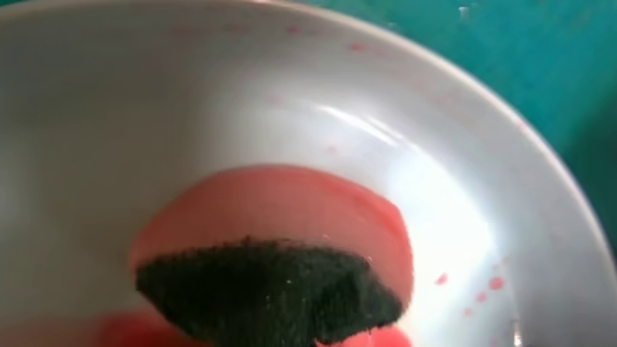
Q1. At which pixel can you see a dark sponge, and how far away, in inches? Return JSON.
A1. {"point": [265, 299], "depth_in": 3}

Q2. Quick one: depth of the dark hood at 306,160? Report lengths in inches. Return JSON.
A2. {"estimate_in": null}

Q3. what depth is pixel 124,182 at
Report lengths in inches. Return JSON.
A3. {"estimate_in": 3}

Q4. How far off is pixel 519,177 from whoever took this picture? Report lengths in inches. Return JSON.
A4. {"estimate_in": 4}

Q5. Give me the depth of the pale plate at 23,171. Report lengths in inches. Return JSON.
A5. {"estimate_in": 3}

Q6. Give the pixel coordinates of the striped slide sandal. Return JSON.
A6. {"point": null}

